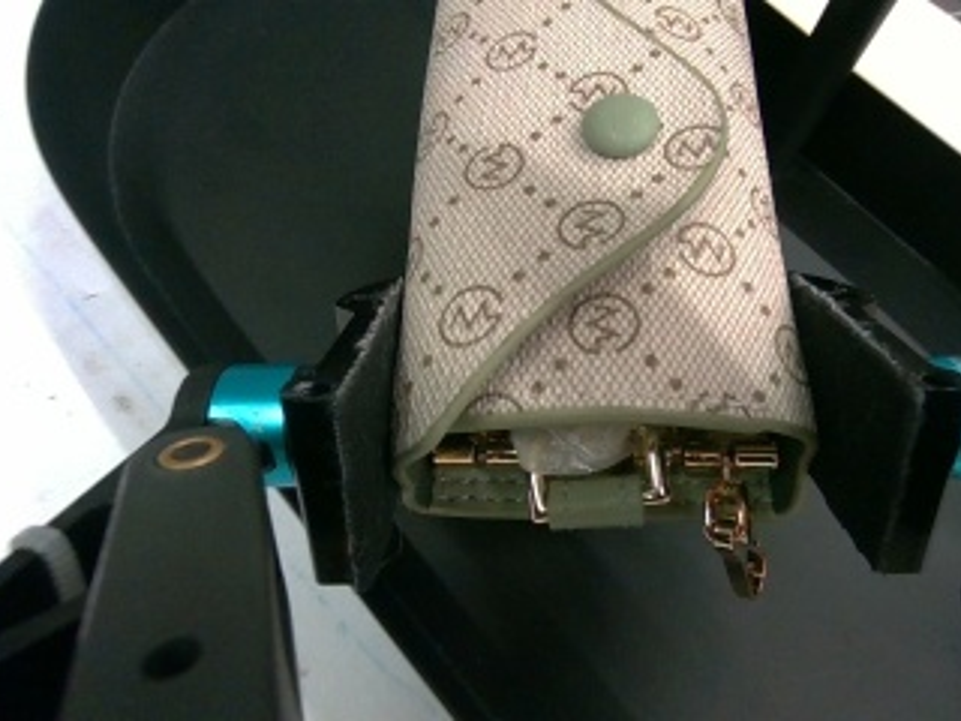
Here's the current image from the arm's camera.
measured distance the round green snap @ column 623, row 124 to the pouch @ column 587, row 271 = 2 cm.
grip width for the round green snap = 1 cm.
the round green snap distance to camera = 9 cm.
